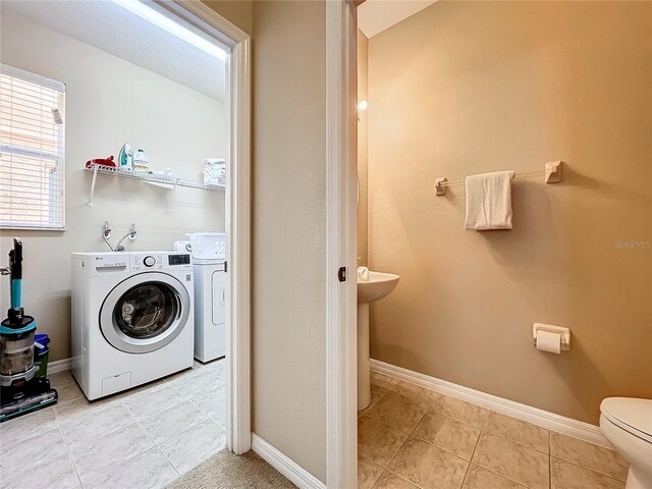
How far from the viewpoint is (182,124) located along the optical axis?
2.78 m

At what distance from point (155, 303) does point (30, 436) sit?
91 cm

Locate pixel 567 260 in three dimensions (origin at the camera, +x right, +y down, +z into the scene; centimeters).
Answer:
(130, 9, 145)

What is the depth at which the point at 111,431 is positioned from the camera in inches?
57.9

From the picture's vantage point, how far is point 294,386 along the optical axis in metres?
1.15

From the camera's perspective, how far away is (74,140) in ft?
7.08

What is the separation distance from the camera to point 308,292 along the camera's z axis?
3.60 feet

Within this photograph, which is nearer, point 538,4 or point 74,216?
point 538,4

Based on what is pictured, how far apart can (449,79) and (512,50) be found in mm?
351

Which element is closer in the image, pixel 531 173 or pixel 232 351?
pixel 232 351

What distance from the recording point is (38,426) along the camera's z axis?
1.50m

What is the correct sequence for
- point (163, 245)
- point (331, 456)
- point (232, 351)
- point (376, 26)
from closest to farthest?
point (331, 456) → point (232, 351) → point (376, 26) → point (163, 245)

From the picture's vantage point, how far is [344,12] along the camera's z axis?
3.22 ft

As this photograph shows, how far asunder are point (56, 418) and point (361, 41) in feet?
10.7

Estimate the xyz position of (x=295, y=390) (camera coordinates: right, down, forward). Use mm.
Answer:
(-128, 622, 1147)

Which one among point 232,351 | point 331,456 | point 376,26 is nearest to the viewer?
point 331,456

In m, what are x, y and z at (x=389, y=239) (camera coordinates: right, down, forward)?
(0.49, -0.04, 2.09)

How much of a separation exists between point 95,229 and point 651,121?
362 cm

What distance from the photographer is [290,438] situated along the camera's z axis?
1166mm

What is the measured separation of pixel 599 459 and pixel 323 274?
1598mm

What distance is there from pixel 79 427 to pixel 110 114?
2.34 m

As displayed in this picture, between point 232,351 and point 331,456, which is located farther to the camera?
point 232,351

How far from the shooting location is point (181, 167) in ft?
9.11
